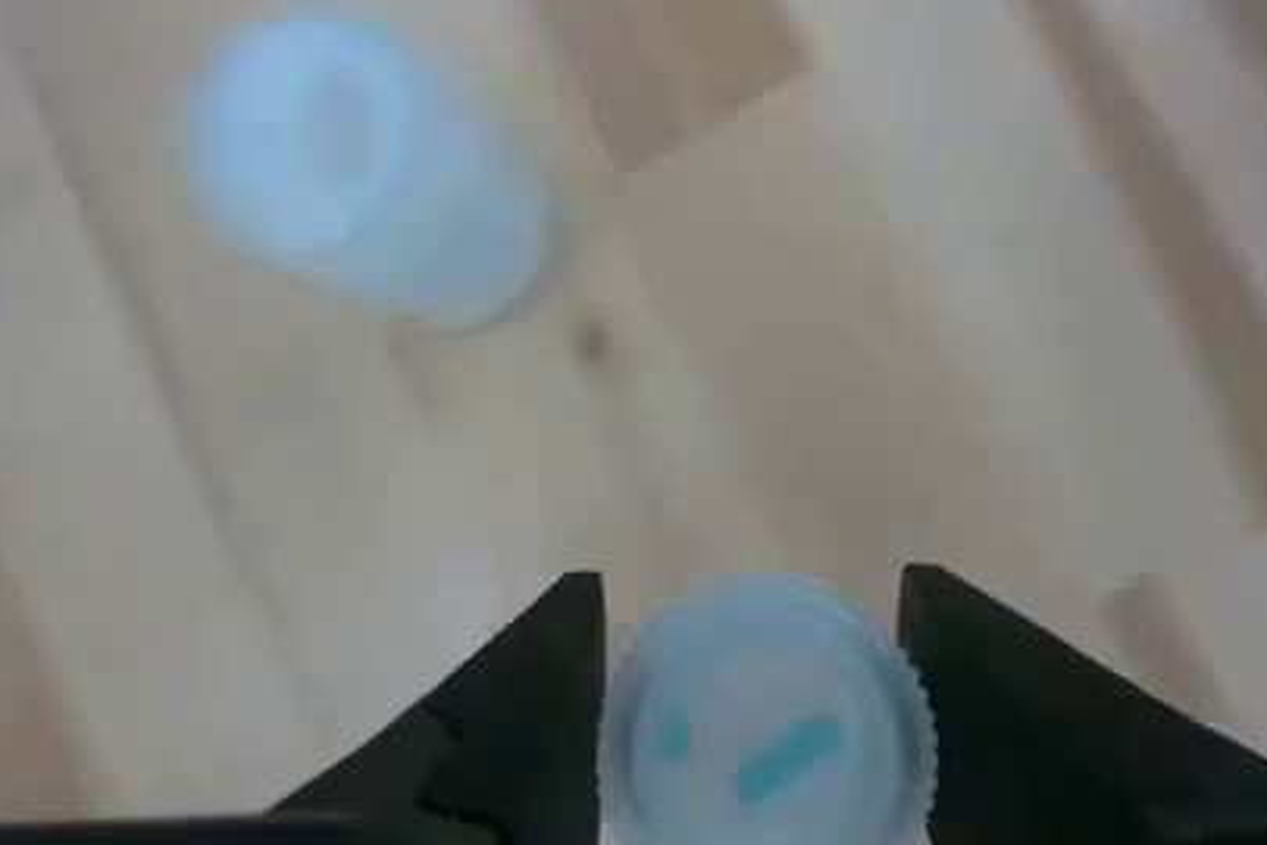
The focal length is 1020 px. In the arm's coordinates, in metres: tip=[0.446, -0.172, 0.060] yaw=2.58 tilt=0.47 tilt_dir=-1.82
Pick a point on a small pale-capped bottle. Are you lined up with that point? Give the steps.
Small pale-capped bottle: at (764, 749)
Going straight down, the gripper lands at: (741, 625)
Offset right in the image ~ 0.003 m
Offset up in the image ~ -0.010 m
Image right, in the arm's axes = (cos(yaw), sin(yaw)) = (cos(2.58), sin(2.58)) = (-0.846, 0.533)
Image up, in the arm's axes = (-sin(yaw), cos(yaw)) = (-0.533, -0.846)
Move = offset right * image right + offset up * image up = 0.003 * (-0.846, 0.533) + (-0.010) * (-0.533, -0.846) = (0.003, 0.010) m
Goal = tip + move = (0.446, -0.172) + (0.003, 0.010) = (0.449, -0.162) m
Length of the move = sqrt(0.003**2 + 0.010**2) = 0.010 m
Lined up (within 0.02 m)? 0.010 < 0.02, so yes
